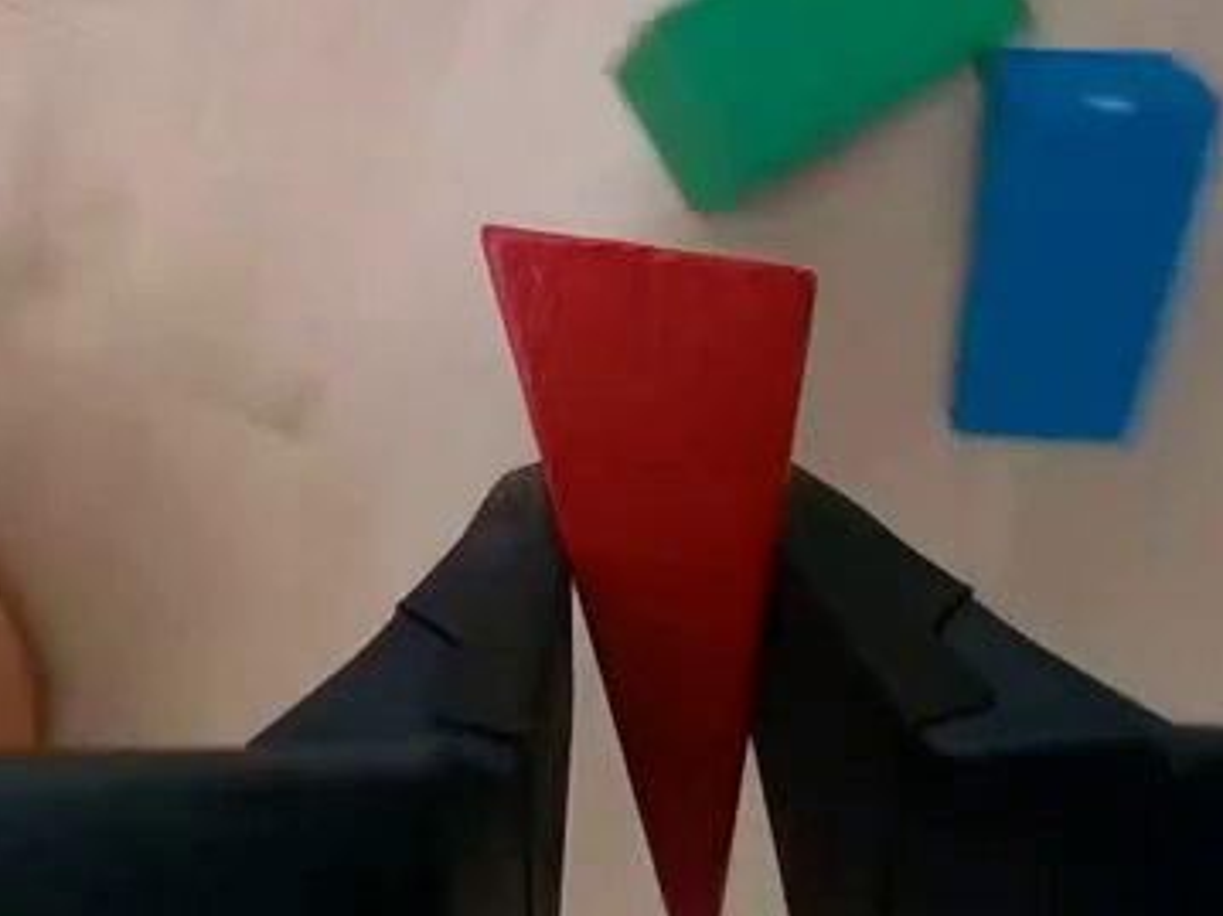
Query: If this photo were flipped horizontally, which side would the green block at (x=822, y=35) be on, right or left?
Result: left
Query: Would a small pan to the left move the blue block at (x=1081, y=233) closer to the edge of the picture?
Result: yes
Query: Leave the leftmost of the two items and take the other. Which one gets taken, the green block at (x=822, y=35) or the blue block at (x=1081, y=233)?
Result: the blue block
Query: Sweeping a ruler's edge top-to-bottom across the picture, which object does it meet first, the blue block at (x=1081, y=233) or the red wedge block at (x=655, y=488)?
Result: the blue block
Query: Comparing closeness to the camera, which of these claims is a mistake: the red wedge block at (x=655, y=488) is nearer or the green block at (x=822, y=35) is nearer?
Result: the green block is nearer
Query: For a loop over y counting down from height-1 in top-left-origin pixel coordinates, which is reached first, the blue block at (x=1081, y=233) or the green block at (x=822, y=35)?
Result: the blue block
